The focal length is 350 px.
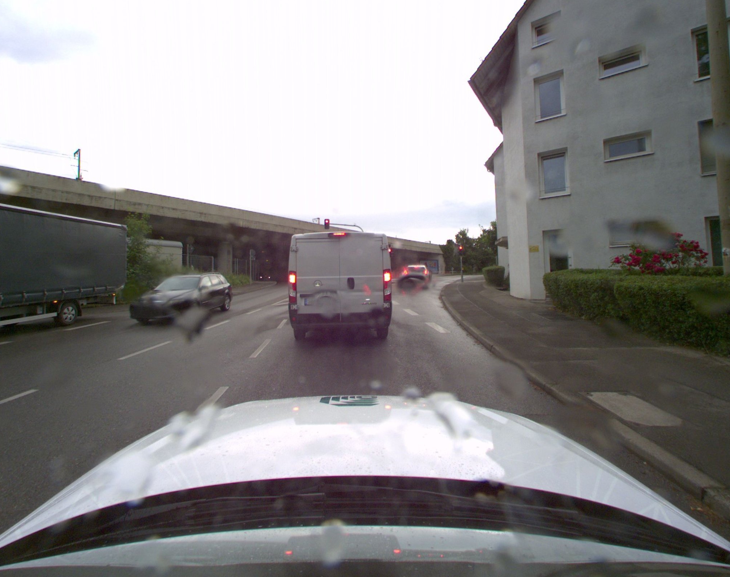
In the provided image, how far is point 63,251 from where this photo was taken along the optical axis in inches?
379

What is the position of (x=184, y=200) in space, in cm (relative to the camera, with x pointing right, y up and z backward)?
(-1591, 764, -2929)

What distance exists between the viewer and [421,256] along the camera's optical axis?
232 feet

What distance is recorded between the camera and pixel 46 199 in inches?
856

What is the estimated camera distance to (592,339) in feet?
21.9

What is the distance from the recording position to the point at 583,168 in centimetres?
1177

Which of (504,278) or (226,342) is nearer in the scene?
(226,342)

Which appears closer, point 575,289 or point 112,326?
point 575,289

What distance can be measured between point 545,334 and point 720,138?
13.3ft

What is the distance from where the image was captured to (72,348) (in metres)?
6.84

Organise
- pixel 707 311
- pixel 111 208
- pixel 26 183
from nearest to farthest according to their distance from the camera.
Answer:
pixel 707 311
pixel 26 183
pixel 111 208

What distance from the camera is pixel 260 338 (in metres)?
7.68

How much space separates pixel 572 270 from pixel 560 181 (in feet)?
13.5

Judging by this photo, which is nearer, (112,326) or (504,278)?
(112,326)

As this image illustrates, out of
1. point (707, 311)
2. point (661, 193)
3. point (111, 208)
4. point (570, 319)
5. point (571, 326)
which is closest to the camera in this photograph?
point (707, 311)

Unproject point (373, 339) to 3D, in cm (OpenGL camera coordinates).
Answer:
(14, -96, -690)

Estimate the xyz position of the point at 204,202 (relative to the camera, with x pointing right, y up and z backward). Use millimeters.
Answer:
(-14801, 7867, -30866)

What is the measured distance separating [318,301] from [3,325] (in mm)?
8045

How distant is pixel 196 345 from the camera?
7.08 meters

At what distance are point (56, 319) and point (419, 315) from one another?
1069 centimetres

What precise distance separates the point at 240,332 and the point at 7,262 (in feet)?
19.5

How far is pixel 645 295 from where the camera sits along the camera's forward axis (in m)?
6.37

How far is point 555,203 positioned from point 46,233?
15619 millimetres
